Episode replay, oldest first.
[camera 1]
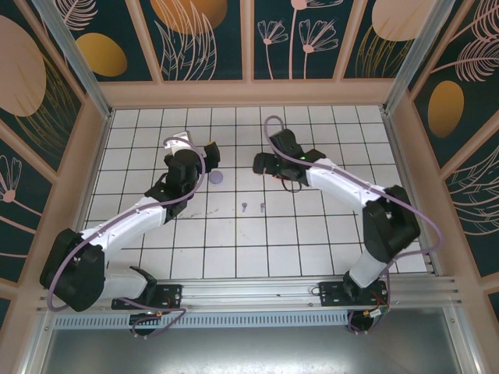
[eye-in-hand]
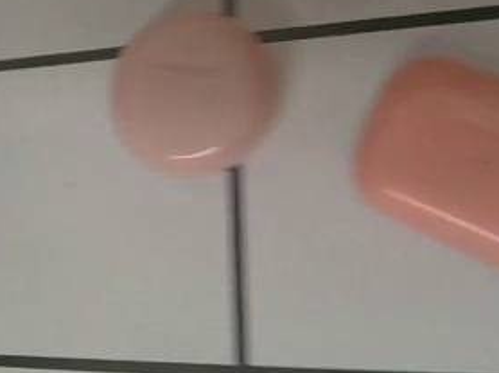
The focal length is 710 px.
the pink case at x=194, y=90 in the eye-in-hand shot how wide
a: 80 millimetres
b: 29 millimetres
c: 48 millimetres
c: 48 millimetres
